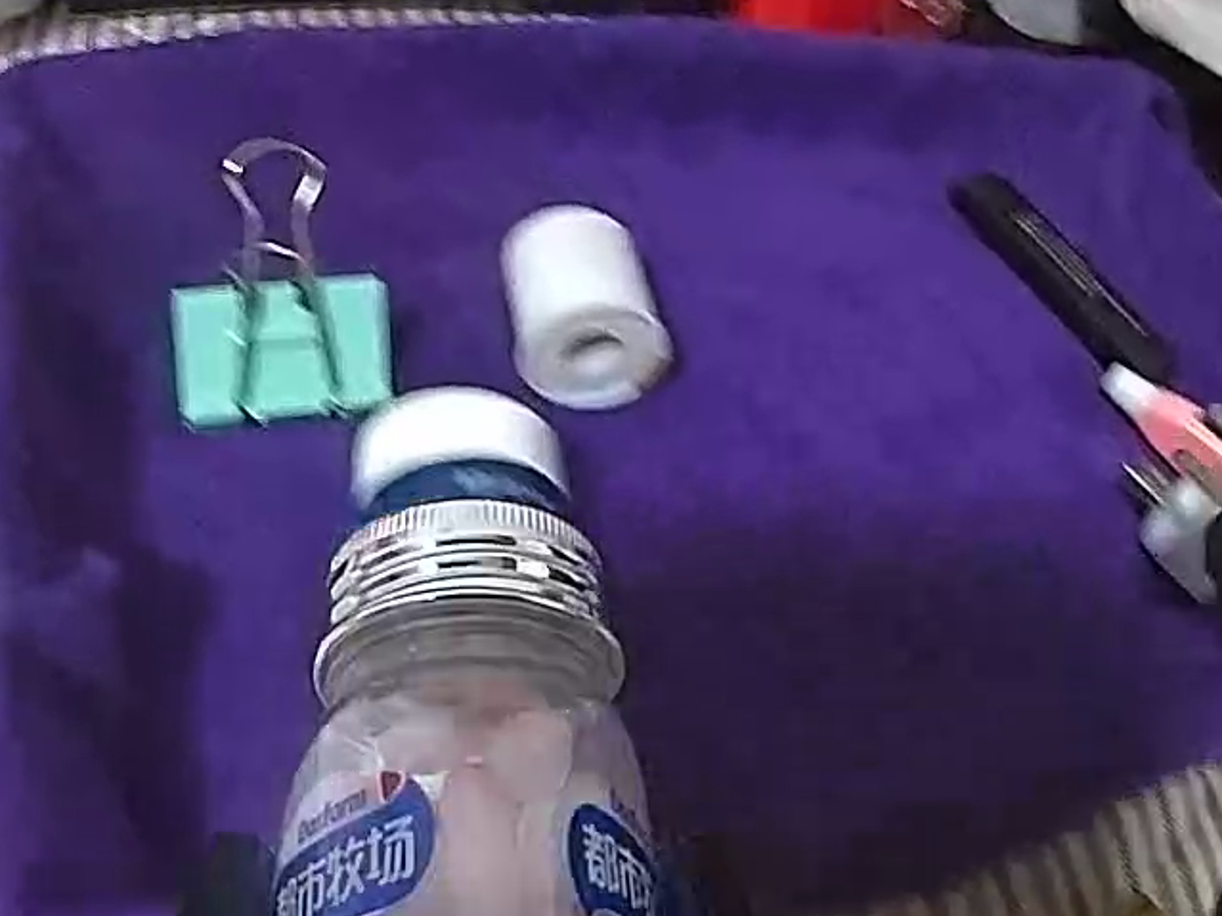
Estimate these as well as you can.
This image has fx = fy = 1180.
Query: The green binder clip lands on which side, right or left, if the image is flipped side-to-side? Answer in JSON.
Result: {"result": "right"}
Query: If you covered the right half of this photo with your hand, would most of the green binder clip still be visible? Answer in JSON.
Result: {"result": "yes"}
